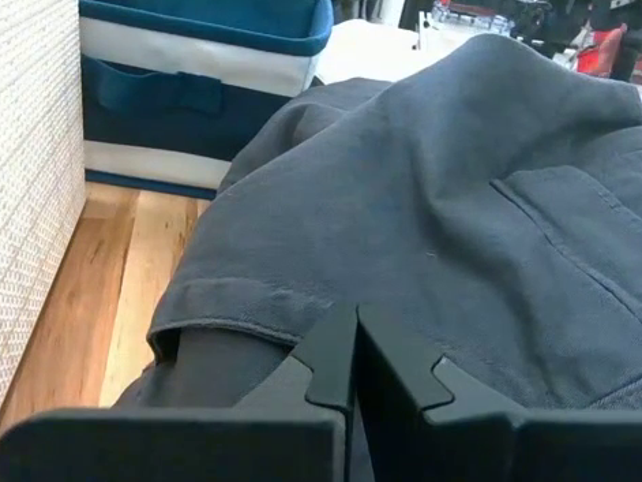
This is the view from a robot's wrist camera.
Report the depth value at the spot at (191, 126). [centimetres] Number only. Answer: 33.0
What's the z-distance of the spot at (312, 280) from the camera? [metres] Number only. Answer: 0.133
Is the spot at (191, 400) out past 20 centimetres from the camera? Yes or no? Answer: No
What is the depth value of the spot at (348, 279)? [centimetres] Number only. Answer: 13.7
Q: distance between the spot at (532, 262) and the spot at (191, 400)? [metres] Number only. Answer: 0.122
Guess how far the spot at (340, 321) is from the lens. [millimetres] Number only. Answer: 89
